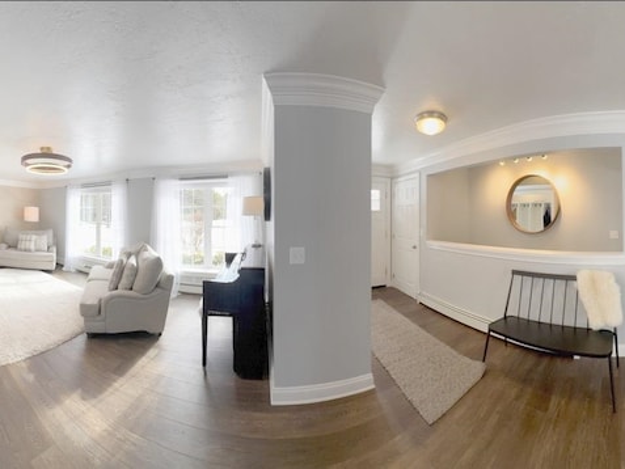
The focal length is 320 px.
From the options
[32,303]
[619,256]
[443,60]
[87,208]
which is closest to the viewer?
[443,60]

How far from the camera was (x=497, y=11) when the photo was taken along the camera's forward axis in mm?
1574

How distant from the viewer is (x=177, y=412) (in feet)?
6.54

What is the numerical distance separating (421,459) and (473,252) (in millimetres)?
2711

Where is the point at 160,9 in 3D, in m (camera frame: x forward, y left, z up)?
(1.41, 0.71, 1.03)

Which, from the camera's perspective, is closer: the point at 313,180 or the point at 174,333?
the point at 313,180

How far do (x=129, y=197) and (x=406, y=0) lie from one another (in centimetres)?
585

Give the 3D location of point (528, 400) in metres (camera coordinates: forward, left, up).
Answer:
(2.35, -1.46, -1.14)

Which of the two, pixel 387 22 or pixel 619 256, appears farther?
pixel 619 256

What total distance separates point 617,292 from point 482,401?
1.57 meters

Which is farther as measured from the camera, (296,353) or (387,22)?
(296,353)

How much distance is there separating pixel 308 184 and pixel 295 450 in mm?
1607

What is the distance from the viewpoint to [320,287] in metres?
2.27

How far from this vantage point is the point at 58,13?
138 cm

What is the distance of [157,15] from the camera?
56.6 inches

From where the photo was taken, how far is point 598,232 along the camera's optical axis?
4039 mm

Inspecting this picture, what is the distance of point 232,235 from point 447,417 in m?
4.14

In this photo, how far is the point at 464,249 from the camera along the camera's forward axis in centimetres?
405

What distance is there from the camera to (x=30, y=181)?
7.51m

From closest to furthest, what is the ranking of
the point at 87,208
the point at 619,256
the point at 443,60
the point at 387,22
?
the point at 387,22, the point at 443,60, the point at 619,256, the point at 87,208

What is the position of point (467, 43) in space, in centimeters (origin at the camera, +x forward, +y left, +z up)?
(181, -82, 103)

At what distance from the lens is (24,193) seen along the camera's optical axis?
7.55 metres

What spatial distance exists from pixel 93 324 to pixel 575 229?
5.61m
